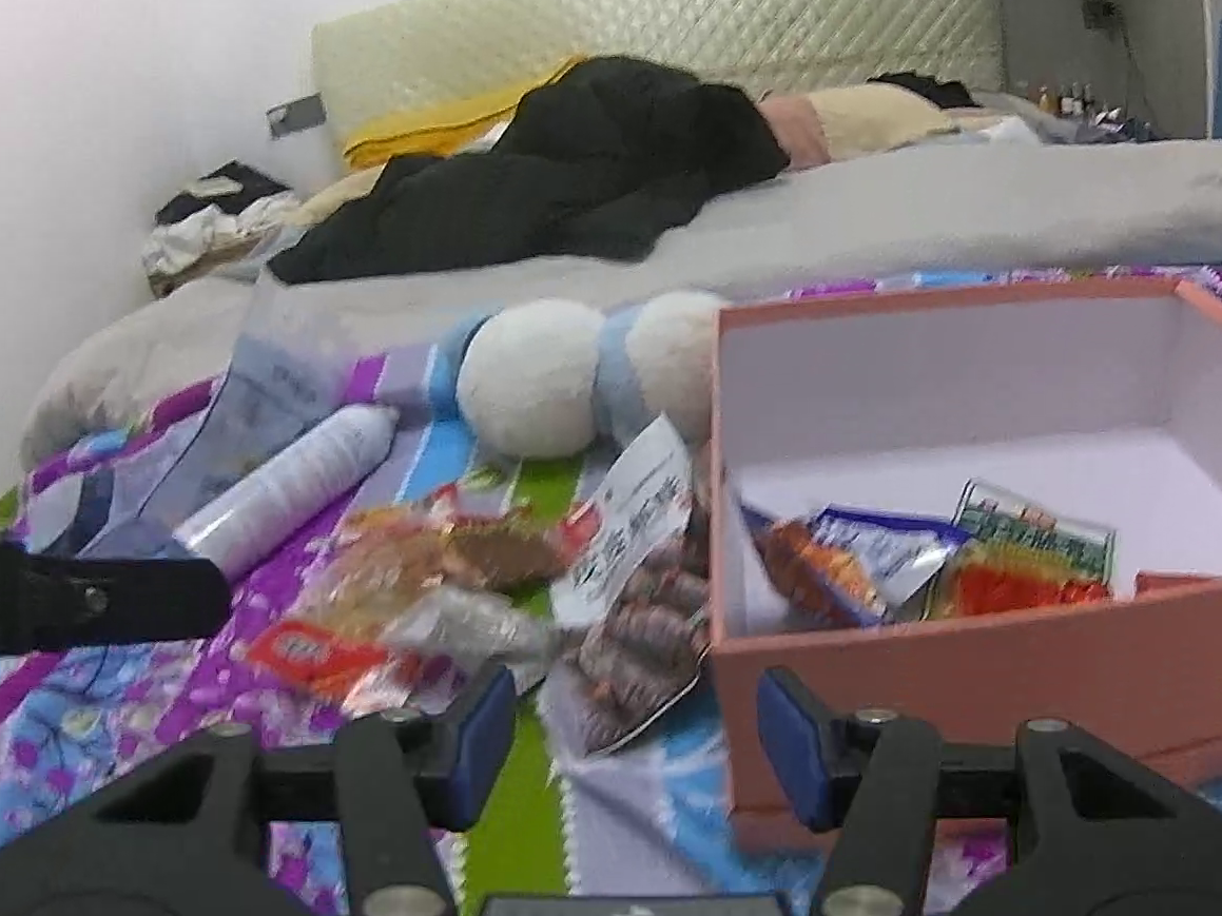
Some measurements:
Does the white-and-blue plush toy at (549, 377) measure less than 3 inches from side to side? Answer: Nope
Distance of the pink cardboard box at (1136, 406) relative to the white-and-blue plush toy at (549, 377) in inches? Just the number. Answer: 17
